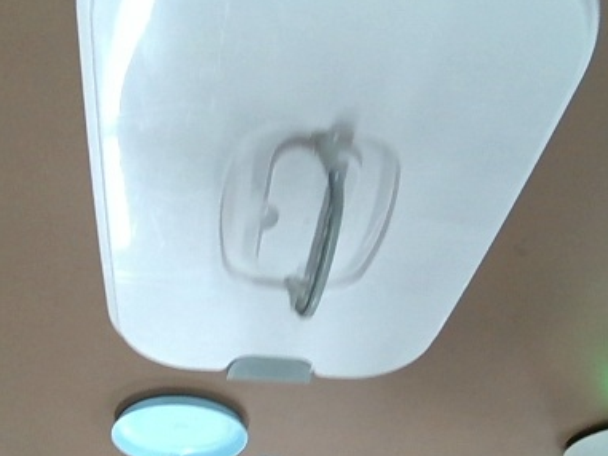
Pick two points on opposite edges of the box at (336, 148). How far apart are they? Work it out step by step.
Real span ≈ 23.9 cm
Edge pixels: (90, 148), (544, 148)
Span in pixels = 544 - 90 = 454 px
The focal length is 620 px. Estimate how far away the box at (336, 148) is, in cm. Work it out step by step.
Depth = focal length * real span / span in pixels = 620 * 23.9 / 454 = 32.6 cm
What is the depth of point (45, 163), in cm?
50.8
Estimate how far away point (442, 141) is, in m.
0.322
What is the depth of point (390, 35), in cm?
27.6
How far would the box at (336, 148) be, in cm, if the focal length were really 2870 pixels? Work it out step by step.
Depth = focal length * real span / span in pixels = 2870 * 23.9 / 454 = 151.1 cm
